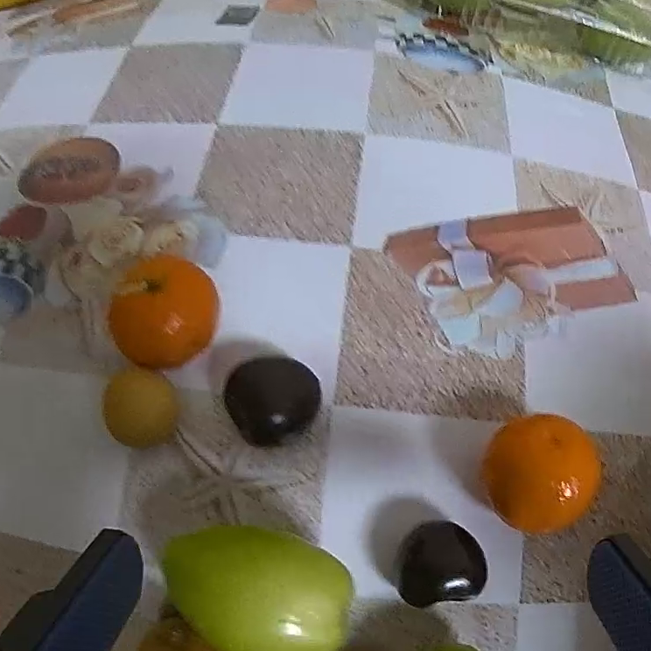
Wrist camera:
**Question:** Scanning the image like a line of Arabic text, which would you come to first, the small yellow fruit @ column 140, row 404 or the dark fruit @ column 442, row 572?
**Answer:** The dark fruit

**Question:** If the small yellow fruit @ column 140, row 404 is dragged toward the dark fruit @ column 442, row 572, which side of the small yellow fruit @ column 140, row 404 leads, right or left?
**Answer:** Right

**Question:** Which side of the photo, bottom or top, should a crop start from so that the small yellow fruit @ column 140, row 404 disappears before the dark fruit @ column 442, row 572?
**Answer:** Top

